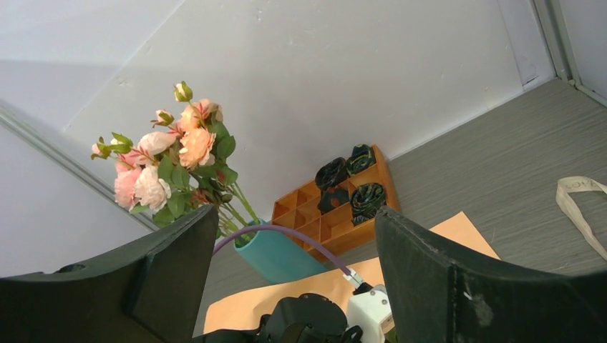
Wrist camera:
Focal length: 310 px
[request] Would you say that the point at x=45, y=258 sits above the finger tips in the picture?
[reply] no
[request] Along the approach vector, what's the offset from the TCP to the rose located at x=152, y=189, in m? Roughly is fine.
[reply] about 0.19 m
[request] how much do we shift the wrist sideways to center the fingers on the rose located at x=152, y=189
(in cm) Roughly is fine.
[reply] left: 21 cm
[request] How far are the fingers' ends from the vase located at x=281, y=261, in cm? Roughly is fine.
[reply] about 41 cm
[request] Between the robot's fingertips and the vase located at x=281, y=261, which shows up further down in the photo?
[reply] the vase located at x=281, y=261
